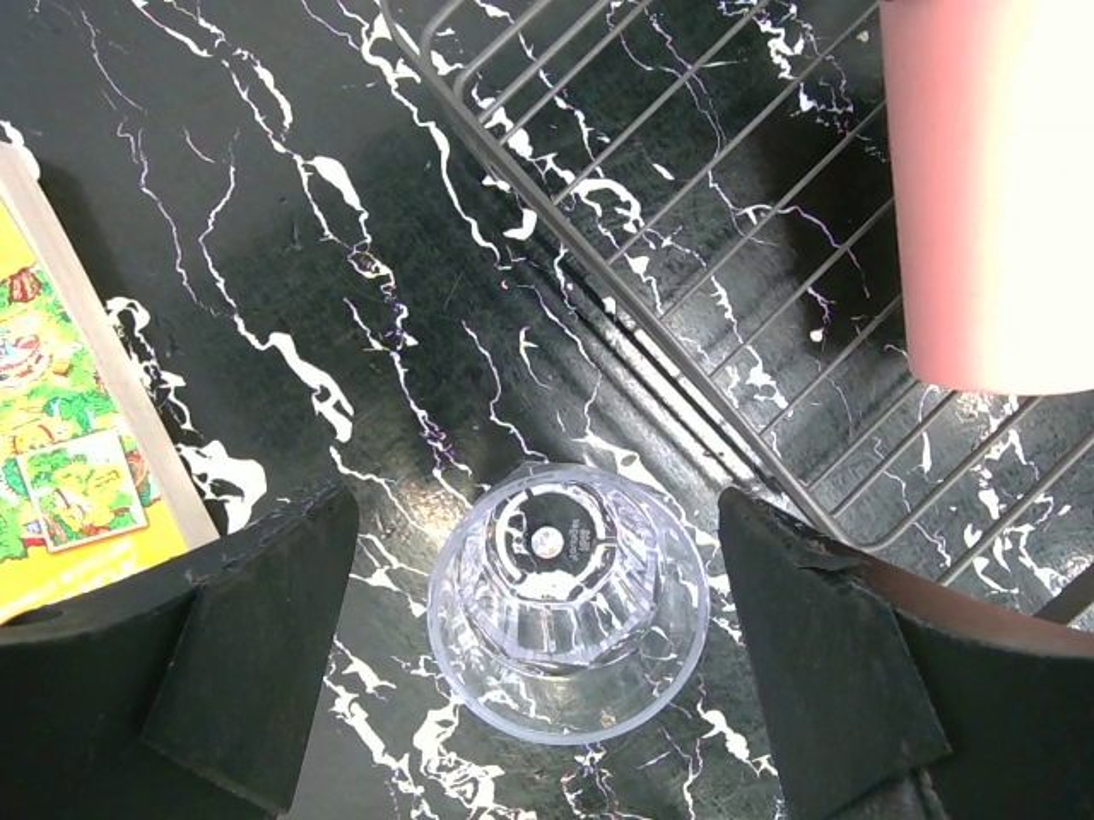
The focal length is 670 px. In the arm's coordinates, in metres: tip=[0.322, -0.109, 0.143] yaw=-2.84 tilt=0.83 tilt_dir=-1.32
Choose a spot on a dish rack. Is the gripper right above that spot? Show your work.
Dish rack: pixel (472, 115)
Spot straight below the gripper: (525, 450)
Error right in the picture ≈ -0.023 m
Error up in the picture ≈ 0.135 m
Picture right, in the arm's axes = (cos(yaw), sin(yaw)) = (cos(-2.84), sin(-2.84)) = (-0.955, -0.297)
Picture up, in the arm's axes = (-sin(yaw), cos(yaw)) = (0.297, -0.955)
Move = error right × picture right + error up × picture up = -0.023 × (-0.955, -0.297) + 0.135 × (0.297, -0.955) = (0.062, -0.122) m
New position = tip + move = (0.322, -0.109) + (0.062, -0.122) = (0.384, -0.231) m
Length of the move = √(0.062² + (-0.122)²) = 0.137 m
Lined up (within 0.02 m)? 0.137 ≥ 0.02, so no
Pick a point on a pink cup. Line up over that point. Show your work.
Pink cup: pixel (985, 76)
Spot straight below the gripper: (525, 450)
Error right in the picture ≈ 0.125 m
Error up in the picture ≈ 0.115 m
Picture right, in the arm's axes = (cos(yaw), sin(yaw)) = (cos(-2.84), sin(-2.84)) = (-0.955, -0.297)
Picture up, in the arm's axes = (-sin(yaw), cos(yaw)) = (0.297, -0.955)
Move = error right × picture right + error up × picture up = 0.125 × (-0.955, -0.297) + 0.115 × (0.297, -0.955) = (-0.085, -0.147) m
New position = tip + move = (0.322, -0.109) + (-0.085, -0.147) = (0.237, -0.256) m
Length of the move = √((-0.085)² + (-0.147)²) = 0.170 m
Lined up before the move (within 0.02 m)? 0.170 ≥ 0.02, so no
